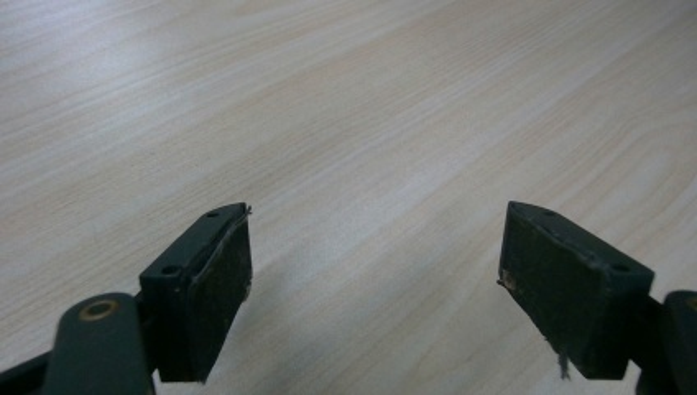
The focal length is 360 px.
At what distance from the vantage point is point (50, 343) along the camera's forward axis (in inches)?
4.08

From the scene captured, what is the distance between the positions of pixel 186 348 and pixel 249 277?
0.05m

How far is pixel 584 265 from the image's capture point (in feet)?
0.22

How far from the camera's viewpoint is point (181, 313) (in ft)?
0.20

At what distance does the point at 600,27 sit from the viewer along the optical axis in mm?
199

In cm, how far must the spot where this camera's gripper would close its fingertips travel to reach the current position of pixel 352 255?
1.9

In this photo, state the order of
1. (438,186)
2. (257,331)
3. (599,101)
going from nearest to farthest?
(257,331), (438,186), (599,101)

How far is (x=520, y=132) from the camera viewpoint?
0.517ft

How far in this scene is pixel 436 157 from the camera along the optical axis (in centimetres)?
14.7

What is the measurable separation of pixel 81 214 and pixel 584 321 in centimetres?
15.0

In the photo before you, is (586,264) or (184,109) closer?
(586,264)

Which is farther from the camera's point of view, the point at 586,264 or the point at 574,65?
the point at 574,65

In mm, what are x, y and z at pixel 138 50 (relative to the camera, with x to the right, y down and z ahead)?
(-96, -68, 162)

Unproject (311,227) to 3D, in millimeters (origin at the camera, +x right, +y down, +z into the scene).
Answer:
(-13, 11, 128)

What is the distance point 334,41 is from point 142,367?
16.3cm

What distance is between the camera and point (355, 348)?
0.11m

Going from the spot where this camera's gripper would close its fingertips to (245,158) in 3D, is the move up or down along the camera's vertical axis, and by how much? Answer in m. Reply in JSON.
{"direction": "up", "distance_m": 0.023}

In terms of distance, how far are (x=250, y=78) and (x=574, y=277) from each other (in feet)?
0.47

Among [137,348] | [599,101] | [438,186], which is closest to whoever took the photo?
[137,348]

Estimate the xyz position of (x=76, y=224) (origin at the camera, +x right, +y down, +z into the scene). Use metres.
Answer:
(-0.093, 0.009, 0.121)

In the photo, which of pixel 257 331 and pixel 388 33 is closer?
pixel 257 331

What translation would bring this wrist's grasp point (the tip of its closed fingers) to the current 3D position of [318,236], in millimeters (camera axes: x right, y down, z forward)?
(-20, 6, 13)

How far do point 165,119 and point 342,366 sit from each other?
0.12 metres

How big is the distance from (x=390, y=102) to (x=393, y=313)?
0.299 feet

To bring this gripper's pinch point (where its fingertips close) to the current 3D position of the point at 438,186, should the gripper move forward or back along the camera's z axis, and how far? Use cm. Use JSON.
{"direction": "forward", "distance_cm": 2.7}

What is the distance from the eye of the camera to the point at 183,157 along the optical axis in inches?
5.41

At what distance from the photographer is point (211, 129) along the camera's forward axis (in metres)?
0.14
